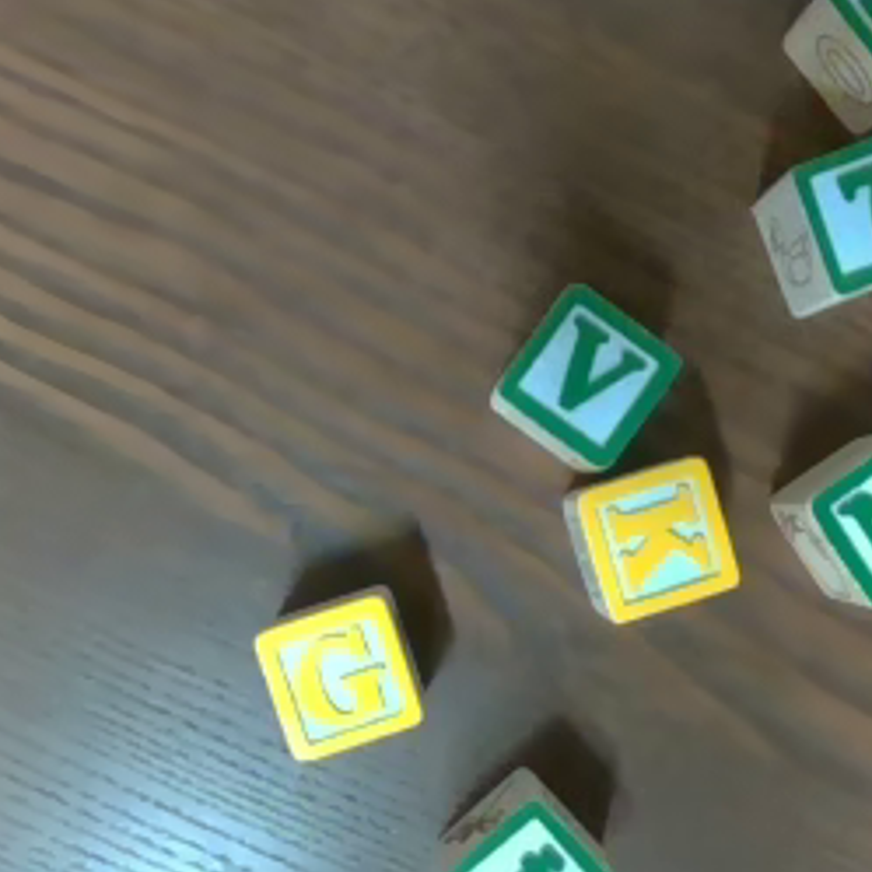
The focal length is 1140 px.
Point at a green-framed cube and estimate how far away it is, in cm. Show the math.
Pixel: (590, 379)
Edge pixels: (543, 443), (630, 320)
Apparent span = √((630 - 543)² + (443 - 320)²) = 151 px
Actual span ≈ 3.2 cm
Distance from the camera = focal length × actual span / apparent span = 1140 × 3.2 / 151 = 24.2 cm
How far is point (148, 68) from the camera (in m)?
0.267
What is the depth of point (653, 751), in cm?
28.3
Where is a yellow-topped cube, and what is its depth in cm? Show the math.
Pixel: (330, 649)
Edge pixels: (317, 606), (364, 745)
Apparent span = √((364 - 317)² + (745 - 606)²) = 147 px
Actual span ≈ 3.2 cm
Distance from the camera = focal length × actual span / apparent span = 1140 × 3.2 / 147 = 24.8 cm
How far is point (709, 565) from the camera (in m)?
0.250
